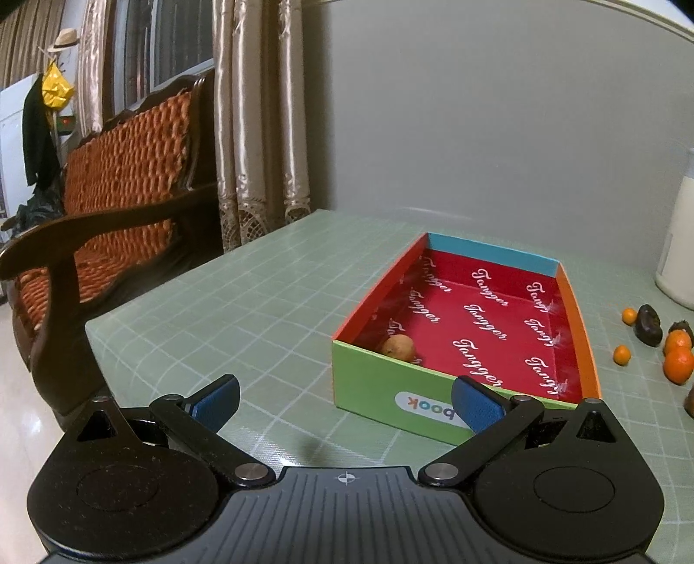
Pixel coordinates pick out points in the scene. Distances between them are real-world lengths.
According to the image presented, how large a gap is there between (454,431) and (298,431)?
97mm

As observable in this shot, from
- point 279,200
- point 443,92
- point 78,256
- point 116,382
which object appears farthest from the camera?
point 78,256

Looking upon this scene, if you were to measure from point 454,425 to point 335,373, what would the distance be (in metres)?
0.079

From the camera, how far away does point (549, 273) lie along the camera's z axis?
31.4 cm

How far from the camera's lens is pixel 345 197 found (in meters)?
0.721

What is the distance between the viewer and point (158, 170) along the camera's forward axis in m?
0.741

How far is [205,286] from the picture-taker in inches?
14.69

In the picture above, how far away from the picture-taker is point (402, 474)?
6.0 cm

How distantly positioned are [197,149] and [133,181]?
1.107 feet

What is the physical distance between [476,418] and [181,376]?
0.219 metres

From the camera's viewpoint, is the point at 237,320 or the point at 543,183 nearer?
the point at 237,320

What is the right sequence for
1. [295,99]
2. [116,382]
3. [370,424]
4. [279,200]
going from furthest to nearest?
[279,200] → [295,99] → [116,382] → [370,424]

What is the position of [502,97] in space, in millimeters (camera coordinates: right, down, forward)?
(288, -372, 461)

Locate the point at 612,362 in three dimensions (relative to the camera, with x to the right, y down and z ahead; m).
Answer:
(0.265, 0.062, 0.237)

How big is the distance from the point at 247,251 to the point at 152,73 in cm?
125.3

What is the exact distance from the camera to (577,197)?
46.4cm

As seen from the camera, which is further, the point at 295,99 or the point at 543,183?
the point at 295,99

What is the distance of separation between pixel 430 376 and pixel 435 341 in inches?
4.70

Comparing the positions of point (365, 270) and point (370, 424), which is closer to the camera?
point (370, 424)

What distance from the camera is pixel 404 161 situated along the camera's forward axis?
616 mm

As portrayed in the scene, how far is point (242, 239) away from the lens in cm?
69.1

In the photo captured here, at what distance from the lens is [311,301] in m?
0.341

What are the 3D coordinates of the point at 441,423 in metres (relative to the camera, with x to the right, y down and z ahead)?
(0.056, 0.073, 0.176)
